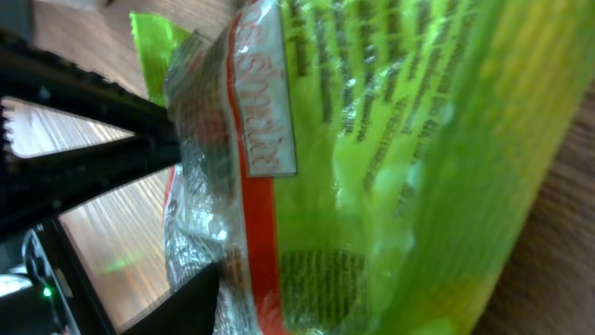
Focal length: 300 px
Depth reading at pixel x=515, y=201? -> 62 mm
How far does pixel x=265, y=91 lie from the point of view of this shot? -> 73 mm
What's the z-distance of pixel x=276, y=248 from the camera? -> 77 mm
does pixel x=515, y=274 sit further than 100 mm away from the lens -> no
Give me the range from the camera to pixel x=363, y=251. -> 68 mm
